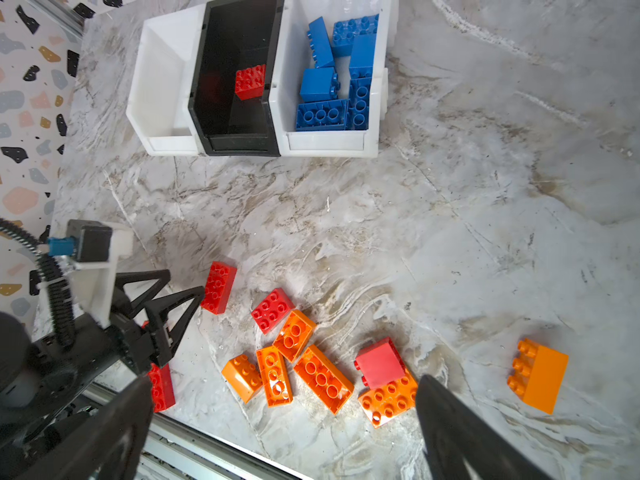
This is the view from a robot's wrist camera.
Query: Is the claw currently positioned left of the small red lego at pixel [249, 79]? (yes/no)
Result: no
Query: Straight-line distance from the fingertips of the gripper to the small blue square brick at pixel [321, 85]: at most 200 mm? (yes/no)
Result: no
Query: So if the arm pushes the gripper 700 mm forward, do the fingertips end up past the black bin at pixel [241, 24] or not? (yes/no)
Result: yes
